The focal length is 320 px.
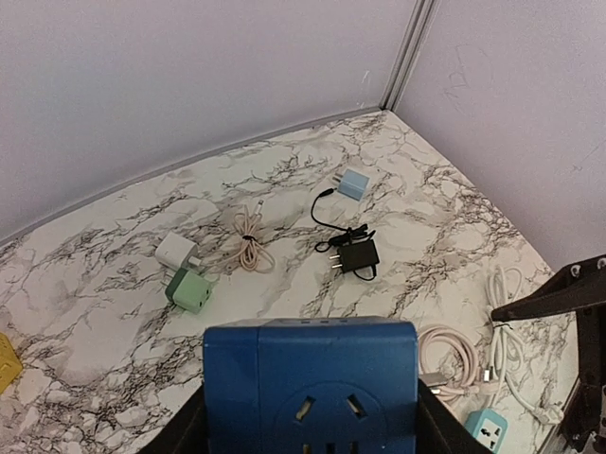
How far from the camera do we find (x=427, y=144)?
67.8 centimetres

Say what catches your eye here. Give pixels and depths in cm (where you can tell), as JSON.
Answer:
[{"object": "green cube", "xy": [189, 290], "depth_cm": 35.8}, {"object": "light blue adapter", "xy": [353, 183], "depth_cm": 51.1}, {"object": "black charger", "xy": [359, 255], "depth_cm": 42.4}, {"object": "coiled pink cable", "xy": [248, 248]}, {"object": "white charger", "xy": [176, 251], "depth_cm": 38.5}]

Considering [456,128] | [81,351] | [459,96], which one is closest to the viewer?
[81,351]

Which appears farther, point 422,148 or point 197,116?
point 422,148

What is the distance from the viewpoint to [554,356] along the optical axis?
0.41 metres

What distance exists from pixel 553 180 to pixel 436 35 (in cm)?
39.7

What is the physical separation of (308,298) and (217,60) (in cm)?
37.8

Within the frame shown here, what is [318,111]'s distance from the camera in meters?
0.65

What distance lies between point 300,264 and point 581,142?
550mm

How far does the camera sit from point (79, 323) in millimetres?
324

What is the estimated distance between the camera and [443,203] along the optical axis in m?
0.57

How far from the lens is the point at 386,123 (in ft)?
2.28

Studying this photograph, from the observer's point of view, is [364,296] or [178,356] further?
[364,296]

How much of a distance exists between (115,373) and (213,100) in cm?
42.9

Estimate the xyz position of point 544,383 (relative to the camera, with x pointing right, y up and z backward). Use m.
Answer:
(0.376, -0.239, -0.376)

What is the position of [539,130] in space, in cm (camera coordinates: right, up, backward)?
(44.6, 19.9, -48.8)

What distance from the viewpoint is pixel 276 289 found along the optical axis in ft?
1.34

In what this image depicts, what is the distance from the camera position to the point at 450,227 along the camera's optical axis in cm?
53.1
